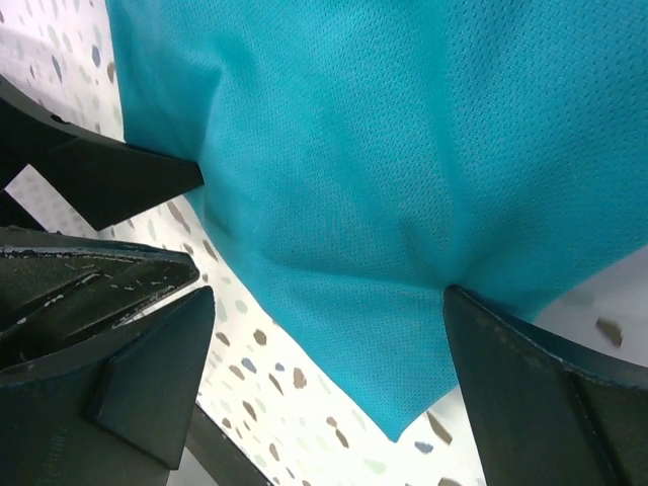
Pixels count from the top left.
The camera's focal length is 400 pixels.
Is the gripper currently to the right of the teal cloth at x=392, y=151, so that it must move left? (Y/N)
N
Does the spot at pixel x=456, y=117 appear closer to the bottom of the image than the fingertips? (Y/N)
N
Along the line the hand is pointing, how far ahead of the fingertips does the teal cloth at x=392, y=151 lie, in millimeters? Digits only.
29
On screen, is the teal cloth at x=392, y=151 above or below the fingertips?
above
